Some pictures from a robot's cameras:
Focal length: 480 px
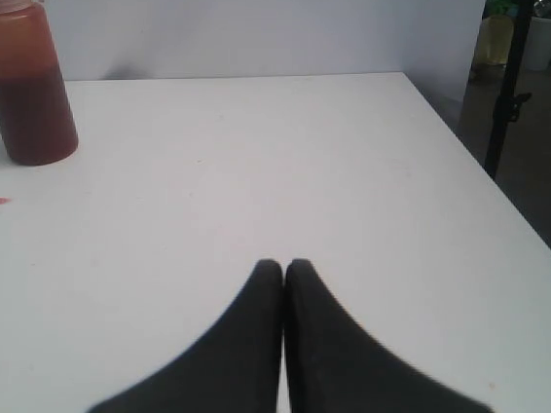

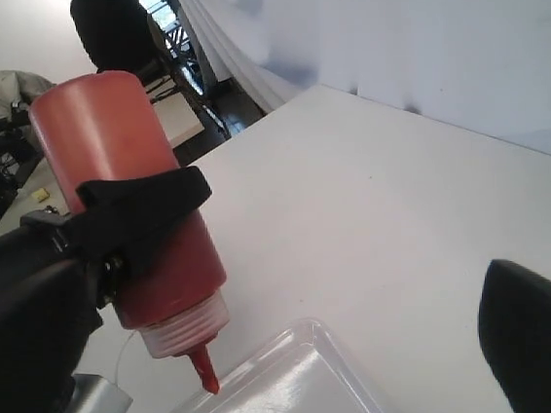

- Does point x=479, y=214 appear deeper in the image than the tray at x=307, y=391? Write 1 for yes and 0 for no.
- 1
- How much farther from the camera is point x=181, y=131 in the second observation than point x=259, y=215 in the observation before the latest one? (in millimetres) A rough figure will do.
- 947 mm.
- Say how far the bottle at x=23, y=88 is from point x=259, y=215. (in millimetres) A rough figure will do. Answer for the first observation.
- 255 mm.
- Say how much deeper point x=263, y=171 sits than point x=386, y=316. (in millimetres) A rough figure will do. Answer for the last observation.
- 376 mm.
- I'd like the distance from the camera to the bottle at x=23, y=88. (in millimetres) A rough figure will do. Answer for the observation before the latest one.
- 455 mm.
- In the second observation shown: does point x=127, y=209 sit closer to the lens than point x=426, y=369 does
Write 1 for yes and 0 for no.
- 1
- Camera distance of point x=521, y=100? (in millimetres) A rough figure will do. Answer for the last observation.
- 456 mm.
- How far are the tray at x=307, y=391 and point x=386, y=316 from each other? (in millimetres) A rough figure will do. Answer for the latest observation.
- 91 mm.
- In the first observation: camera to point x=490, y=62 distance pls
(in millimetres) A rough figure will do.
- 2811 mm.
